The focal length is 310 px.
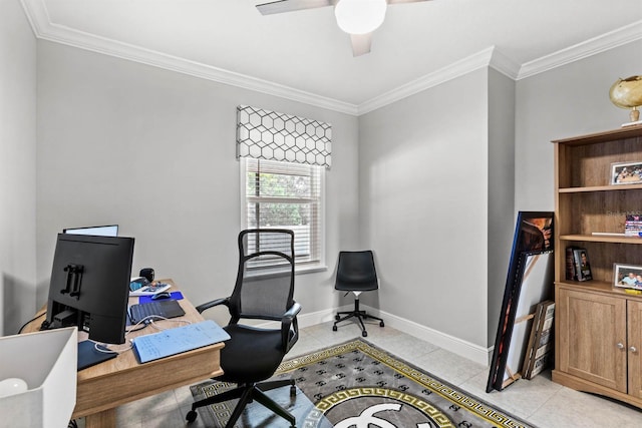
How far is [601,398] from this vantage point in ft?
6.91

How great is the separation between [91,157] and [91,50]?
0.81 metres

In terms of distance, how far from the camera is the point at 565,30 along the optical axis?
2232 mm

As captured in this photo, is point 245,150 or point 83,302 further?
point 245,150

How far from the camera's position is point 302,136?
3.38 metres

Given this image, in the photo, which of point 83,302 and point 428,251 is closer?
point 83,302

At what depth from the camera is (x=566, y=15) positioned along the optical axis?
207 cm

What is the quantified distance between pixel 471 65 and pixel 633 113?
1.16 metres

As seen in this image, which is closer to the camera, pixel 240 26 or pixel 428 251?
pixel 240 26

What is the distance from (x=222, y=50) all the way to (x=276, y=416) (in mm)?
2727

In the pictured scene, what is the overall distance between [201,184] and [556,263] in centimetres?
297

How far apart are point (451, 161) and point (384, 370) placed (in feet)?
6.27

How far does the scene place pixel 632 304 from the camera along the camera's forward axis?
1.97m

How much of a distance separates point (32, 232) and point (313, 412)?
2221mm

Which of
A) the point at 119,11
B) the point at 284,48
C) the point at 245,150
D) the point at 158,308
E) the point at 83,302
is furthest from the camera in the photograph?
the point at 245,150

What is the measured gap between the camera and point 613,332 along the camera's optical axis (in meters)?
2.05

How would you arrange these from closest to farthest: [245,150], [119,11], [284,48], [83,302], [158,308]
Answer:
[83,302] → [158,308] → [119,11] → [284,48] → [245,150]

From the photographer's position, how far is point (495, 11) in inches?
80.6

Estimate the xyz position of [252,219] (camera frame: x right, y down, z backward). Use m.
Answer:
(-0.70, 0.05, -3.16)

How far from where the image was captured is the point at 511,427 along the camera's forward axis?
72.6 inches

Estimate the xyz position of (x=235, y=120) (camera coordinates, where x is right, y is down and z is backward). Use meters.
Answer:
(-0.83, -0.90, -3.01)

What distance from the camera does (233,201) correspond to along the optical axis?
9.87 feet

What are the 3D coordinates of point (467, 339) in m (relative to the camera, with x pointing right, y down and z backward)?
(1.30, 1.11, -2.76)
